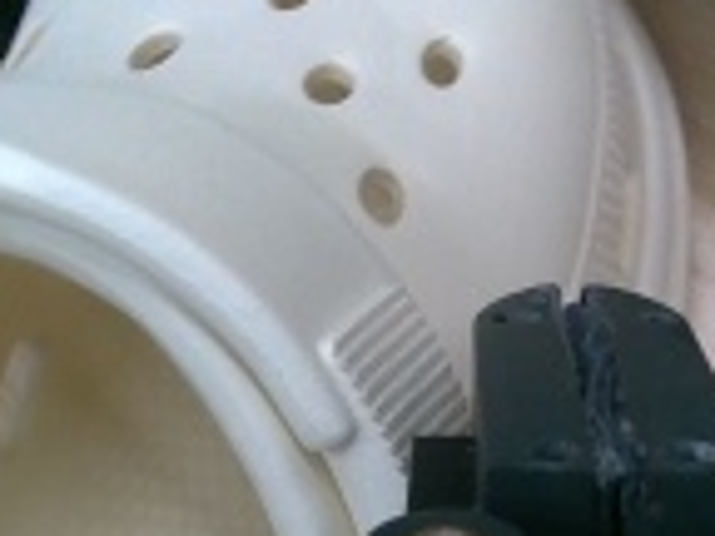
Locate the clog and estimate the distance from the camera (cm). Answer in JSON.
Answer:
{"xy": [280, 2], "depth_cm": 15.3}

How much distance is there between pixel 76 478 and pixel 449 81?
8.6 centimetres

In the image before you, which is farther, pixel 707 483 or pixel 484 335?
pixel 484 335

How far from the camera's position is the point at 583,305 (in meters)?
0.108

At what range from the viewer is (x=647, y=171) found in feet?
0.576

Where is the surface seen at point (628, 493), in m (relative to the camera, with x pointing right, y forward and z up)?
(0.019, 0.075, -0.016)

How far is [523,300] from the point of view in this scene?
10.6 centimetres

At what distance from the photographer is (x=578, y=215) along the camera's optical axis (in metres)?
0.148

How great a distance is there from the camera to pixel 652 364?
0.088 m

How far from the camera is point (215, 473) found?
0.176 metres

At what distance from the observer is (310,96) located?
0.454 ft

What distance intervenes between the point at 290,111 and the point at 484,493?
2.58 inches

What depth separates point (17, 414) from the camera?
0.168 m

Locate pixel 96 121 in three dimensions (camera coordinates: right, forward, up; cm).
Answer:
(-2.2, 9.8, 1.3)

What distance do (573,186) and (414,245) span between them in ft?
0.109

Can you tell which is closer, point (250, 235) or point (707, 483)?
point (707, 483)
